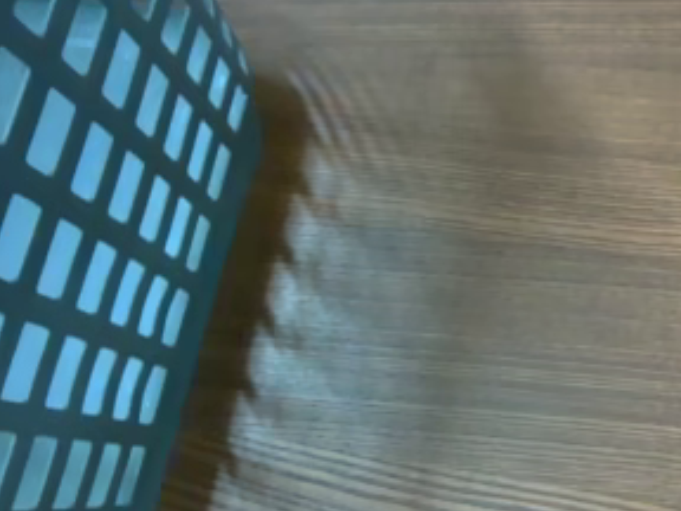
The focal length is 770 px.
I'd like the distance from the camera to pixel x=511, y=391. Answer: 360 mm
Estimate depth: pixel x=554, y=57. Answer: 409 mm
Looking at this photo, what's the depth of pixel x=537, y=292? Answer: 372 mm
So how far away from us is pixel x=641, y=497 in this picture? Answer: 325 mm
in the picture how much farther away pixel x=615, y=50 is than pixel x=67, y=455 Answer: 95 mm
Find the depth of pixel x=79, y=365. Answer: 302 mm
